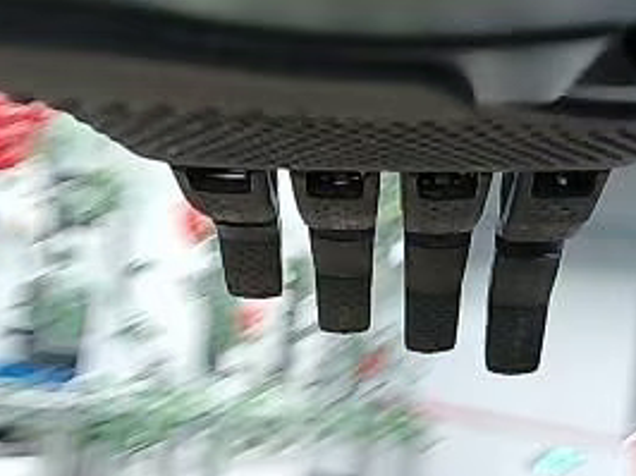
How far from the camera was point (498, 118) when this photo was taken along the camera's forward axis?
70mm

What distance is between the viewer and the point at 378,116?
7.1cm

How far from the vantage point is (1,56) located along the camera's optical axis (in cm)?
6.2

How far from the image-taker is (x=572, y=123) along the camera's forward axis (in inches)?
2.81

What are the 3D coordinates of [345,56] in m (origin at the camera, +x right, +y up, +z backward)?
(0.002, 0.014, -0.060)

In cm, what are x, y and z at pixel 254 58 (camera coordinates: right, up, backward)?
(-0.5, 1.3, -6.0)

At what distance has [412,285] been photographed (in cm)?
15.9

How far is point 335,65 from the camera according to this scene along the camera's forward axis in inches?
2.38

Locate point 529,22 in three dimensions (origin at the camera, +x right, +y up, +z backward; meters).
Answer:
(0.016, 0.015, -0.056)

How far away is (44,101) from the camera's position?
0.228 ft

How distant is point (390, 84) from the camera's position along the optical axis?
6.2cm

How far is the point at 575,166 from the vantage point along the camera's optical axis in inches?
3.29
